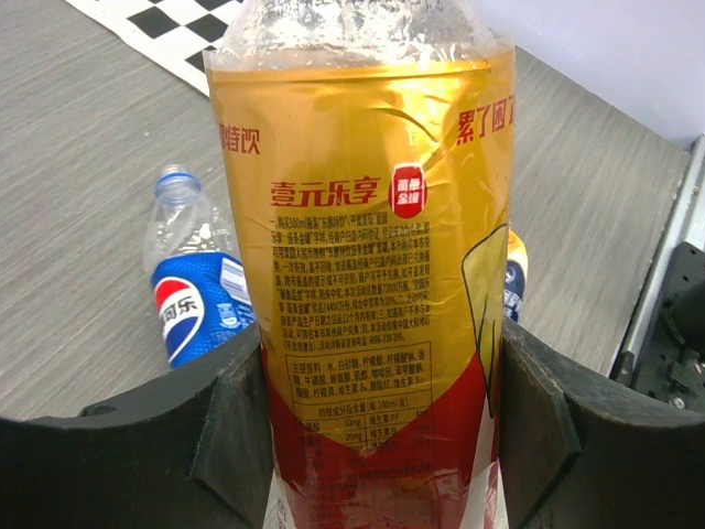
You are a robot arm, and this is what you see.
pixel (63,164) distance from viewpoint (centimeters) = 39.4
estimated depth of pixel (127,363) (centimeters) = 32.4
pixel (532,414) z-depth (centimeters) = 9.2
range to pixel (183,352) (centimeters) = 27.9
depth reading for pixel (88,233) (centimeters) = 36.7
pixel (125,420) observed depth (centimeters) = 6.9
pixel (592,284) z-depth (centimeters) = 42.2
